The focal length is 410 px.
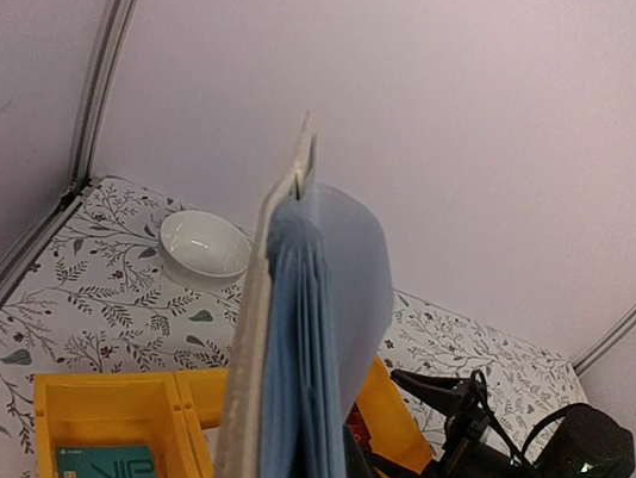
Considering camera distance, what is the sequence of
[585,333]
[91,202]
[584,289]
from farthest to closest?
1. [585,333]
2. [584,289]
3. [91,202]

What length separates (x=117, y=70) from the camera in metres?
0.498

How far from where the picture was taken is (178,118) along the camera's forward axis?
54.6cm

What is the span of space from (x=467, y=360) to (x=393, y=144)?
397 mm

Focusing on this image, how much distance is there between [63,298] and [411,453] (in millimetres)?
421

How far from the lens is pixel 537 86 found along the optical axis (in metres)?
0.516

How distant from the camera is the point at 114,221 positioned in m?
0.522

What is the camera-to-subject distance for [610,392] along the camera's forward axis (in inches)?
30.49

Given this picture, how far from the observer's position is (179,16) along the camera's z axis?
0.461 m

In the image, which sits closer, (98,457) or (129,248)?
(98,457)

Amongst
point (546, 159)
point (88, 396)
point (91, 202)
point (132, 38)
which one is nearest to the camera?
point (88, 396)

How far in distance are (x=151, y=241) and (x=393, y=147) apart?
1.216 ft

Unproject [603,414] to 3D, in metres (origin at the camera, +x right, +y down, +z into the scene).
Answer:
(0.225, 0.137, 0.245)

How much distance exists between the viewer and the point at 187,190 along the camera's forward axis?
0.616 m

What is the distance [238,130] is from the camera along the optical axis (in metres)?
0.560

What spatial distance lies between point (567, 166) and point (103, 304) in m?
0.714

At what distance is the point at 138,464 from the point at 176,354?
0.144 m

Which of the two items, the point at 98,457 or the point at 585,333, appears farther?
the point at 585,333

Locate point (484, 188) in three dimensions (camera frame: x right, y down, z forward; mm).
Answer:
(268, -80, 615)

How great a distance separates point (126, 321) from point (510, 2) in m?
0.637

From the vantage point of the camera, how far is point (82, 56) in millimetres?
433

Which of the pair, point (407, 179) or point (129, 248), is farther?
point (407, 179)

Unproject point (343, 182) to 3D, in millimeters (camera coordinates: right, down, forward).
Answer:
(39, -85, 610)
